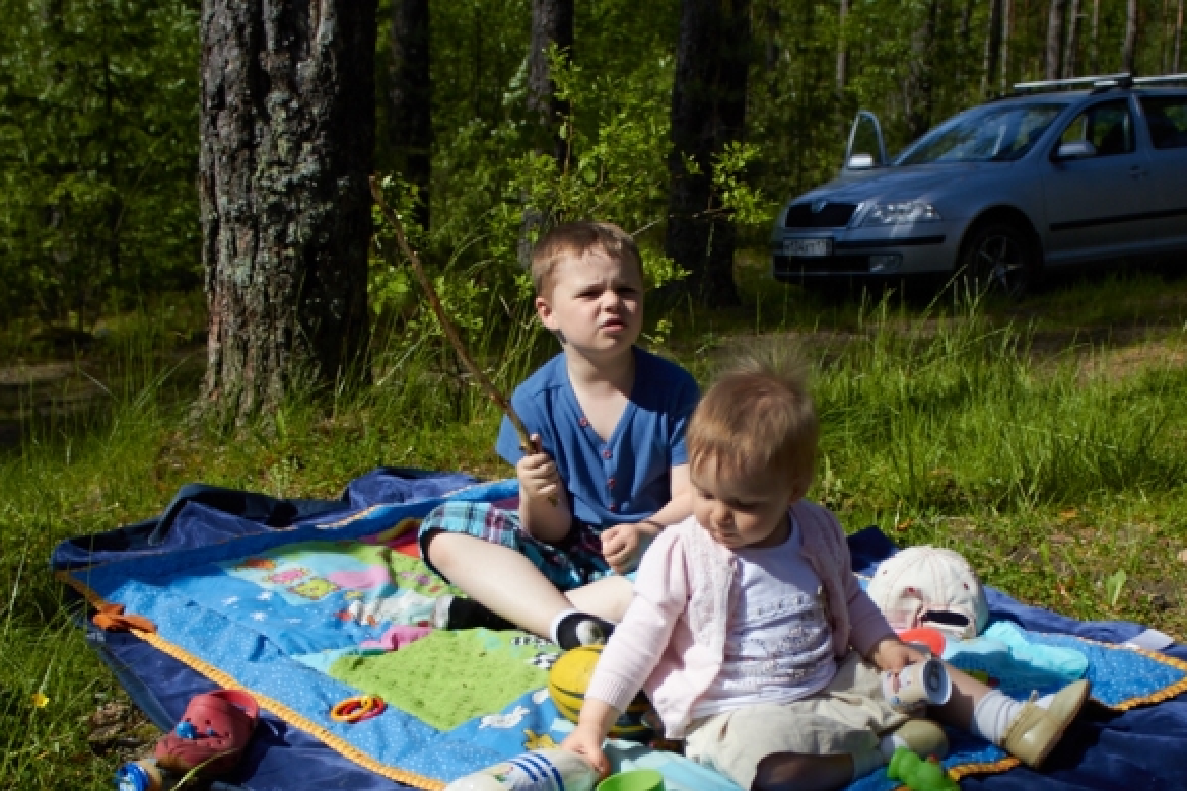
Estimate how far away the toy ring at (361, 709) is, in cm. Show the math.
Edges: (329, 713), (386, 703)
Actual size across the line of sight ≈ 13.1 cm
Apparent size = √((386 - 329)² + (713 - 703)²) = 58 px
Focal length ≈ 1390 px
Depth = focal length × actual size / apparent size = 1390 × 13.1 / 58 = 313.9 cm
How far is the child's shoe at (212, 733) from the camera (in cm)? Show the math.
Edges: (158, 741), (250, 740)
Actual size across the line of sight ≈ 19.4 cm
Apparent size = √((250 - 158)² + (741 - 740)²) = 92 px
Depth = focal length × actual size / apparent size = 1390 × 19.4 / 92 = 293.1 cm
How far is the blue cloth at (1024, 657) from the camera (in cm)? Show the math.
Edges: (950, 638), (1064, 684)
Actual size across the line of sight ≈ 30.6 cm
Apparent size = √((1064 - 950)² + (684 - 638)²) = 123 px
Depth = focal length × actual size / apparent size = 1390 × 30.6 / 123 = 345.8 cm
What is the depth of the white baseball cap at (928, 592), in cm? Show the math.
Edges: (868, 592), (983, 592)
Actual size across the line of sight ≈ 30.8 cm
Apparent size = 983 - 868 = 115 px
Depth = focal length × actual size / apparent size = 1390 × 30.8 / 115 = 372.3 cm
